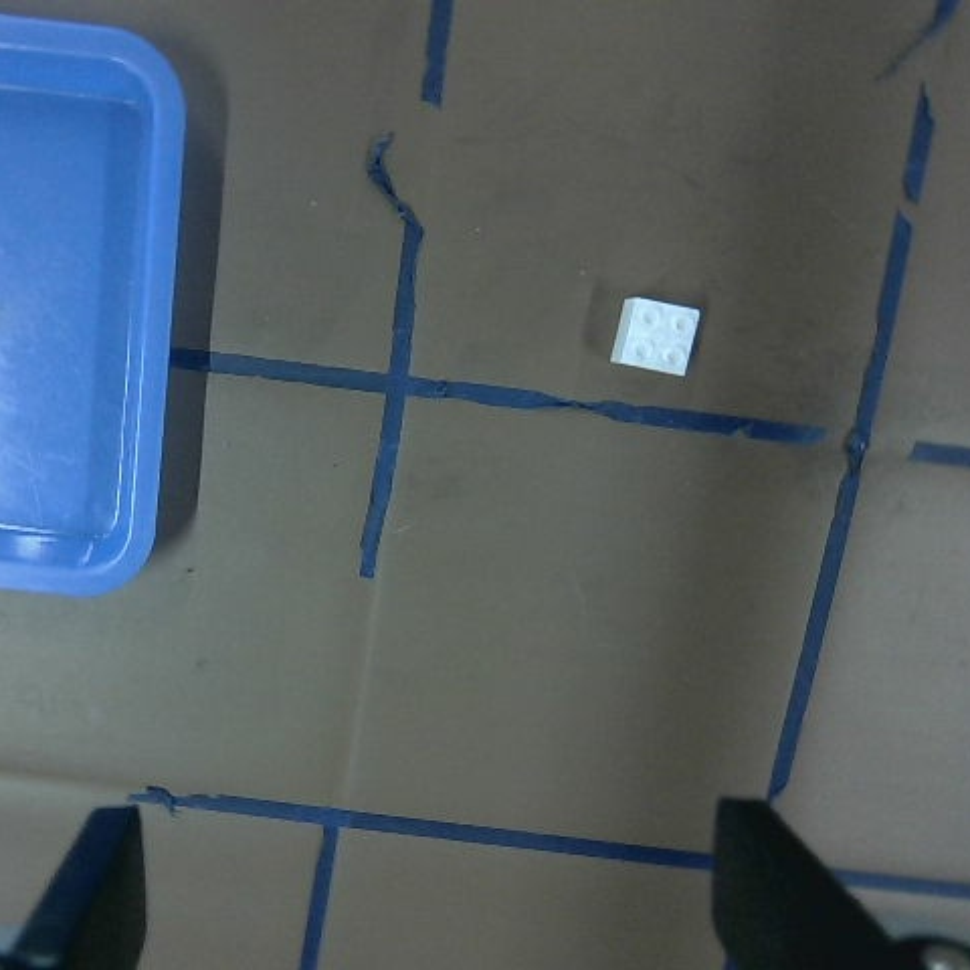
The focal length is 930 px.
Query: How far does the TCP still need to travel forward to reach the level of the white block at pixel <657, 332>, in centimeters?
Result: 29.6 cm
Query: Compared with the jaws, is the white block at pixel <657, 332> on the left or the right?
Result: right
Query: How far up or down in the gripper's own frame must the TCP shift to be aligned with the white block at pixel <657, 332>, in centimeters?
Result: up 10.4 cm
